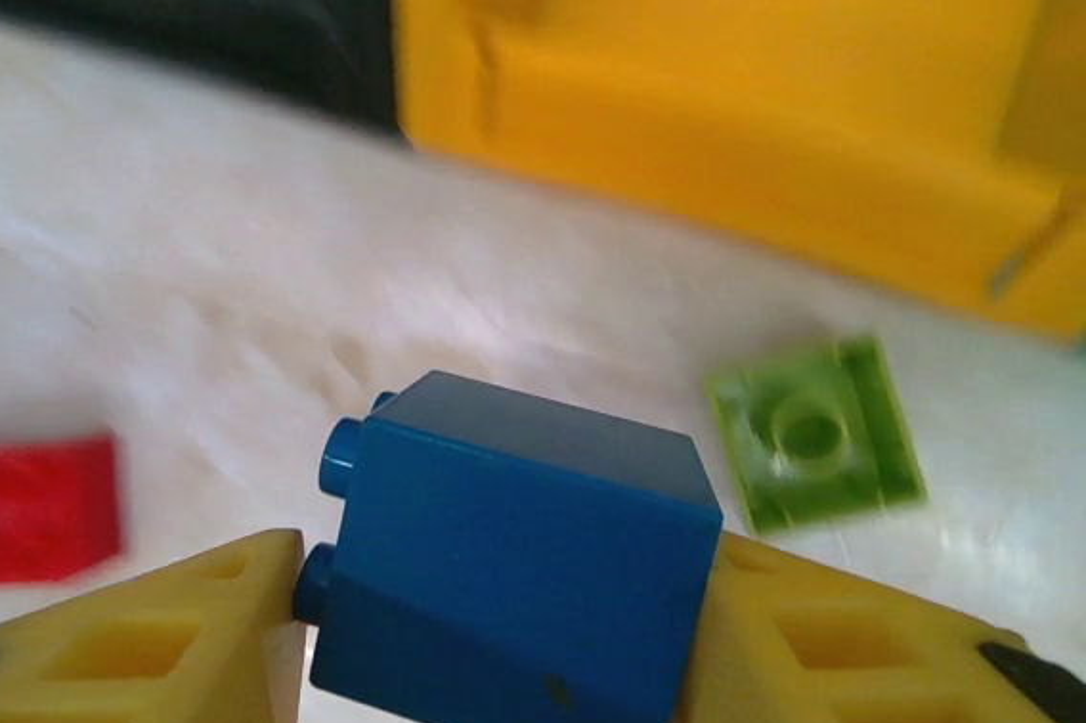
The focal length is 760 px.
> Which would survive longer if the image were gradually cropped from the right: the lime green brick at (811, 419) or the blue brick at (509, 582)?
the blue brick
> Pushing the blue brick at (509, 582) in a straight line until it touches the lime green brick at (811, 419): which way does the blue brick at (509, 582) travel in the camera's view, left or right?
right
